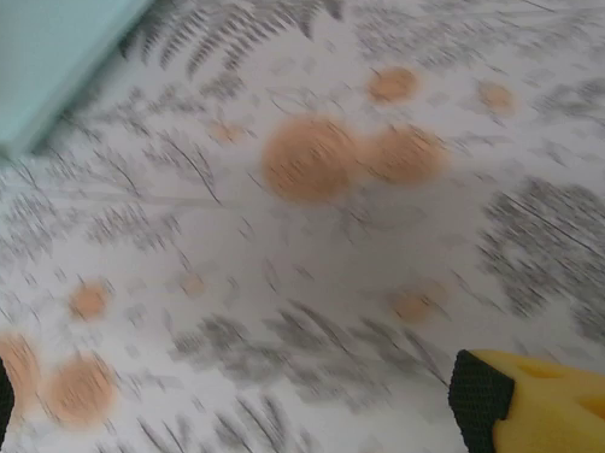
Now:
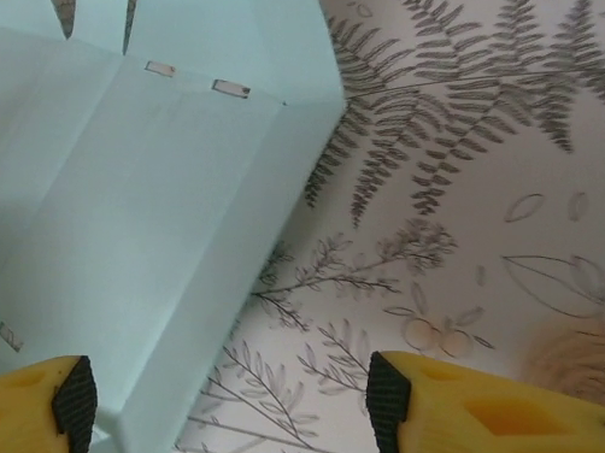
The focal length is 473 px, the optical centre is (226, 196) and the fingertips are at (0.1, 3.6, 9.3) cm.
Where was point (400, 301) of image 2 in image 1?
[209, 116]
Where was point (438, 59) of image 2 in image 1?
out of view
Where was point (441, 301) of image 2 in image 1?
[232, 115]
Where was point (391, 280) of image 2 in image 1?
[206, 106]
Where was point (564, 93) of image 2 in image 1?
[311, 9]
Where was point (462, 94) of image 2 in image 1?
[259, 7]
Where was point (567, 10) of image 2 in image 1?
out of view
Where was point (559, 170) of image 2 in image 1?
[304, 48]
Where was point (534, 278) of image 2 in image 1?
[282, 101]
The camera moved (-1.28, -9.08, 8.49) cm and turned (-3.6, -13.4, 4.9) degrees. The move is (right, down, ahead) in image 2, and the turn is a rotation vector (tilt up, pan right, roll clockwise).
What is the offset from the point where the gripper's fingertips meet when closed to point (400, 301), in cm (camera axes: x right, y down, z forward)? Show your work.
Same point in image 1: (209, 116)
Lens distortion: small
With the camera's turn undone = (209, 116) rotated by (3.6, 13.4, -4.9) degrees = (313, 80)
Parallax in y = 80 − 301 = -221 px
Pixels from centre = 80 − 196 = -116 px
Depth = (focal length × move down − pixels from centre × move ahead) / parallax = (473 × (-9.08) − (-116) × 8.49) / (-221) = (-4294.84 − (-984.84)) / (-221) = -3310 / (-221) = 15.0 cm
Right of the camera = (x − centre x) × depth / focal length = (400 − 226) × 15.0 / 473 = 5.5 cm
Down from the camera = (y − centre y) × depth / focal length = (301 − 196) × 15.0 / 473 = 3.3 cm
From the fingertips = (right, down, depth) − fingertips = (5.5, 3.3, 15.0) − (0.1, 3.6, 9.3) = (5.4, -0.3, 5.7) cm
Between the fingers? no
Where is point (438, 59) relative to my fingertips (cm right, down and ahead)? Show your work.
Same point in image 1: out of view, so can't triangulate
Estimated depth ≈ 17.1 cm
Right of the camera = (x − centre x) × depth / focal length = (438 − 226) × 17.1 / 473 = 7.7 cm
Down from the camera = (y − centre y) × depth / focal length = (59 − 196) × 17.1 / 473 = -5.0 cm
From the fingertips = (right, down, depth) − fingertips = (7.7, -5.0, 17.1) − (0.1, 3.6, 9.3) = (7.6, -8.6, 7.8) cm
Between the fingers? no
